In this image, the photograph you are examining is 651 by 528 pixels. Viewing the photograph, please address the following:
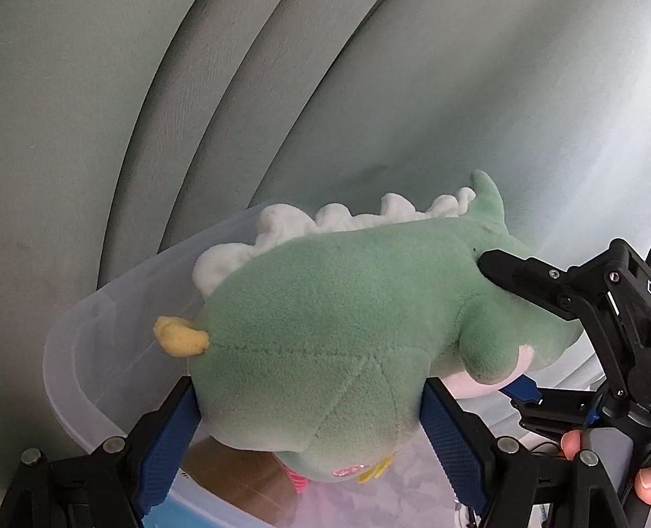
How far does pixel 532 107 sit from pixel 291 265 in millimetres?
237

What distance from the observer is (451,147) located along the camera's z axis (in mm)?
228

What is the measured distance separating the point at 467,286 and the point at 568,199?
0.19 m

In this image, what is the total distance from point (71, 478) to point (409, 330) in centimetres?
11.3

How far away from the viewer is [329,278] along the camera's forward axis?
0.338 ft

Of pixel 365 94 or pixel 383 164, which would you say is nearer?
pixel 365 94

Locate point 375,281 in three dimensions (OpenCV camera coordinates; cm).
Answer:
(1.7, 0.6, 10.5)

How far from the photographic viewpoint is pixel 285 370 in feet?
0.31

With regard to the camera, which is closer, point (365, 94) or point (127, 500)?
point (127, 500)

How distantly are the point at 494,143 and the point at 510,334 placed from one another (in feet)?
0.57

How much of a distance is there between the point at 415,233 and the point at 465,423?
7.7cm

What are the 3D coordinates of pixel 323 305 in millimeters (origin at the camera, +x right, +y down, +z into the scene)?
(-1, 13, 99)

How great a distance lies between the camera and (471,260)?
12.7 centimetres

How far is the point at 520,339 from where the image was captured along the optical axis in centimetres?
10.9

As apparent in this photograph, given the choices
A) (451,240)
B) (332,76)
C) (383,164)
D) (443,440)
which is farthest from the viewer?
(383,164)

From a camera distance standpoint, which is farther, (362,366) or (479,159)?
(479,159)

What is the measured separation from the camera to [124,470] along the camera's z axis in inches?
2.13

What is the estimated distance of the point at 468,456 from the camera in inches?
2.55

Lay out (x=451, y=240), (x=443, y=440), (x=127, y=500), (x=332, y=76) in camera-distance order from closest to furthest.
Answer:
(x=127, y=500), (x=443, y=440), (x=451, y=240), (x=332, y=76)

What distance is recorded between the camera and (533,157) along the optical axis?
0.671ft

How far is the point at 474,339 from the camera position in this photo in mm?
111

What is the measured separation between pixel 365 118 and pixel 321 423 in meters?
0.20

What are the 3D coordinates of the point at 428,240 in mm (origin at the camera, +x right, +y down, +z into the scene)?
(43, -10, 125)
